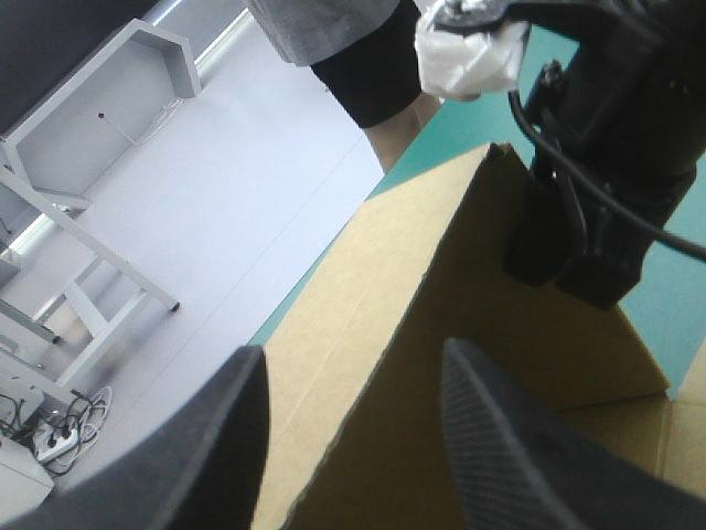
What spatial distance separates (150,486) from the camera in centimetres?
6.8

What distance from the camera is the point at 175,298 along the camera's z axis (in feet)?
5.85

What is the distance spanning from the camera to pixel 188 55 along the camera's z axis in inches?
100.49

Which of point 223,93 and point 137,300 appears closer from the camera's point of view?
point 137,300

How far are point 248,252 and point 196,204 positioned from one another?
549mm

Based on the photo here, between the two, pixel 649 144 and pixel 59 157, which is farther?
pixel 59 157

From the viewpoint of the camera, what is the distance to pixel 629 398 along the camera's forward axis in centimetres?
30.9

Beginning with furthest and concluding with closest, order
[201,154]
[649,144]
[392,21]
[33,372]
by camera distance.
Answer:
[201,154]
[33,372]
[392,21]
[649,144]

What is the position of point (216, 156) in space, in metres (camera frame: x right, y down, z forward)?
(-0.572, -0.351, 2.359)

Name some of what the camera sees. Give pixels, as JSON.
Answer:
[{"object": "wall", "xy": [441, 287]}]

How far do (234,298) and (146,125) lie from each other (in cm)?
156.0

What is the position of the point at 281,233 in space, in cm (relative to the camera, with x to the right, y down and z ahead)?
(-20.7, -1.2, 167.6)

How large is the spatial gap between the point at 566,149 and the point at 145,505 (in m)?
0.22

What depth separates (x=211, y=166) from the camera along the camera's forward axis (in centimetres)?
232.7

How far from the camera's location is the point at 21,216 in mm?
2754

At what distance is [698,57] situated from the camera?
7.74 inches

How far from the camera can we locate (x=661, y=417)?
293mm

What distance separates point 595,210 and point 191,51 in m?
2.62
